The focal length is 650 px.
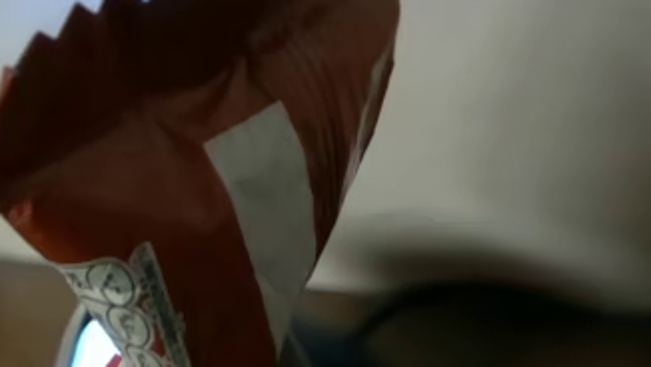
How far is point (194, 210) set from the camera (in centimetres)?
6.3

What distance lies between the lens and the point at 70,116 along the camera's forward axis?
0.195 ft

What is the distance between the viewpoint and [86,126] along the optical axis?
6.0 cm

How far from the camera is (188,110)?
0.215ft

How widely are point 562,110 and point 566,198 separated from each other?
0.03 metres

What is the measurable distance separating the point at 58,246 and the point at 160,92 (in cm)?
1.9

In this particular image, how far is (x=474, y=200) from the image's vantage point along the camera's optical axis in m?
0.19

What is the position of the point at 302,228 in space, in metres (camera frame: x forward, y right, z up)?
(0.072, -0.003, -0.005)

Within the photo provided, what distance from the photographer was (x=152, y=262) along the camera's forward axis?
61mm

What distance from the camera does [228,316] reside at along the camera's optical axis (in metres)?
0.07

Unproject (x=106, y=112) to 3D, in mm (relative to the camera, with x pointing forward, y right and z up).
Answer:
(62, -22, 7)

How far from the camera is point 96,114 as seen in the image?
61 mm

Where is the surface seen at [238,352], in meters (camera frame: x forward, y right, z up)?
(0.066, -0.009, -0.017)

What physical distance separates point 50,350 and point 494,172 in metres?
0.30

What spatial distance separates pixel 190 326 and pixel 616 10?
10.4cm

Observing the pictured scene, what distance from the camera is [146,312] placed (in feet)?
0.20
